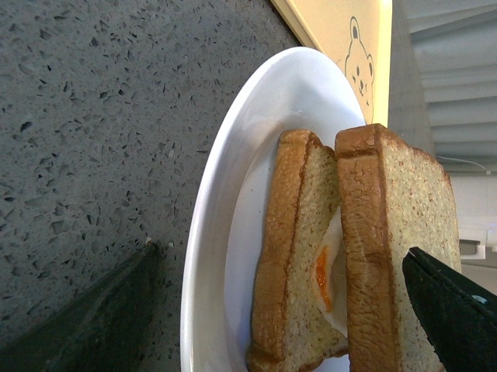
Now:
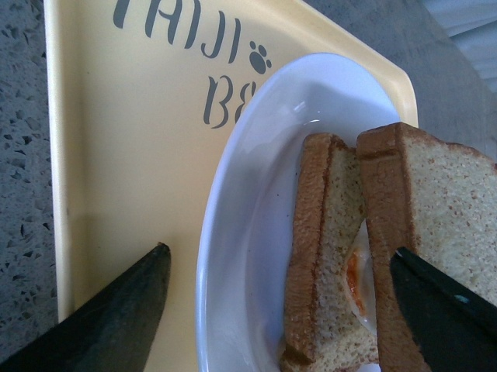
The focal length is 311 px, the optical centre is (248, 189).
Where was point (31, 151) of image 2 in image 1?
out of view
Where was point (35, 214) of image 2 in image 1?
out of view
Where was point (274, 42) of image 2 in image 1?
out of view
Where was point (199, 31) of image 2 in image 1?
out of view
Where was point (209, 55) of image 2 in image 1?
out of view
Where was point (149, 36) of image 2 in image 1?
out of view
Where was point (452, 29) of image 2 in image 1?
[413, 21]
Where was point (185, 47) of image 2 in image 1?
out of view
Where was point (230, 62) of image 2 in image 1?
out of view
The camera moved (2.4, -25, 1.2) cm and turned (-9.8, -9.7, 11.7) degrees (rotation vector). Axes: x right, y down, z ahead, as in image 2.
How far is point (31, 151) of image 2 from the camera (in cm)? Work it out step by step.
In image 1: out of view, so can't triangulate
Depth ≈ 9.0 cm
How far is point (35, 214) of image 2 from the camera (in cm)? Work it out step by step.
In image 1: out of view, so can't triangulate
Depth ≈ 8.9 cm
